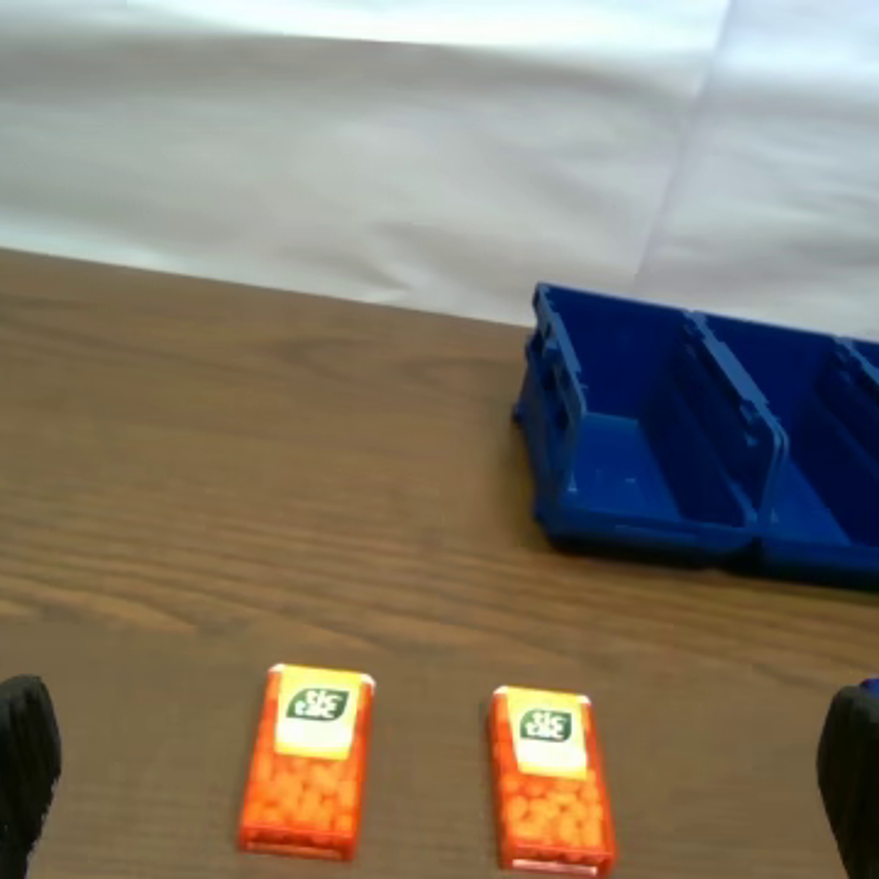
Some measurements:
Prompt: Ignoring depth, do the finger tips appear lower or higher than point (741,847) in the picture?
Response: higher

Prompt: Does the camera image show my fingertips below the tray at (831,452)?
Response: yes

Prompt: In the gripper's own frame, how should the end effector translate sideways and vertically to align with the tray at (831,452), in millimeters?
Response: right 222 / down 143

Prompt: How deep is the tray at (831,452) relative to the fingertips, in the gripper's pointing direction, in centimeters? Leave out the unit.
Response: 36.4

